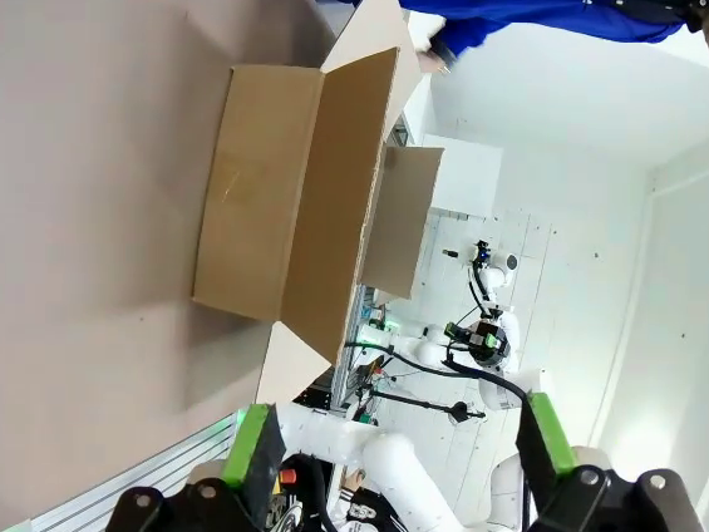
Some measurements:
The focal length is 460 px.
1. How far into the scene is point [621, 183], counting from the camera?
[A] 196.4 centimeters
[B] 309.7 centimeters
B
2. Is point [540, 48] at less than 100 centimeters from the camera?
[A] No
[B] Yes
A
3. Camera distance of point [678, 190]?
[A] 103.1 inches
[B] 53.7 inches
A
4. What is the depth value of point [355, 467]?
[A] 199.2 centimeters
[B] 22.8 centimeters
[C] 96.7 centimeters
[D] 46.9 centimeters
C
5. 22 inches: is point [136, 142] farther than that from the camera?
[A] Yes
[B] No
B
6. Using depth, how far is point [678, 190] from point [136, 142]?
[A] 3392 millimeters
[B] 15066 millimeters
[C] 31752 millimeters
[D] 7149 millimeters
A
